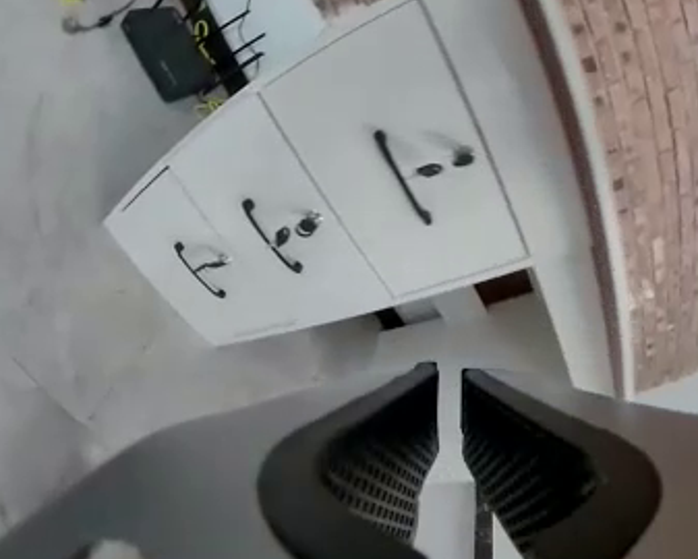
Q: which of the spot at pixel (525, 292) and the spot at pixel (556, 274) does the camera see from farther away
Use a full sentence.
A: For the spot at pixel (525, 292) versus the spot at pixel (556, 274), the deeper object is the spot at pixel (525, 292).
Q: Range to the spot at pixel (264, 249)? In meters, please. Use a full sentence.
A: From the lens, the spot at pixel (264, 249) is about 0.445m away.
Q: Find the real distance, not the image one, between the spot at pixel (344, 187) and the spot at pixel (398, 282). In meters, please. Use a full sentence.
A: A string stretched from the spot at pixel (344, 187) to the spot at pixel (398, 282) would measure 0.146m.
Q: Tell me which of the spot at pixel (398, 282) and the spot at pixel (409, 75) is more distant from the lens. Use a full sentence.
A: As for the spot at pixel (398, 282) and the spot at pixel (409, 75), the farther away is the spot at pixel (398, 282).
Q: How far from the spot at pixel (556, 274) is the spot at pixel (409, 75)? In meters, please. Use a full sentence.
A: The real-world distance between the spot at pixel (409, 75) and the spot at pixel (556, 274) is approximately 0.302m.
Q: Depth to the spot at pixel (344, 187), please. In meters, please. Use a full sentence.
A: Relative to the camera, the spot at pixel (344, 187) sits at a depth of 0.340m.
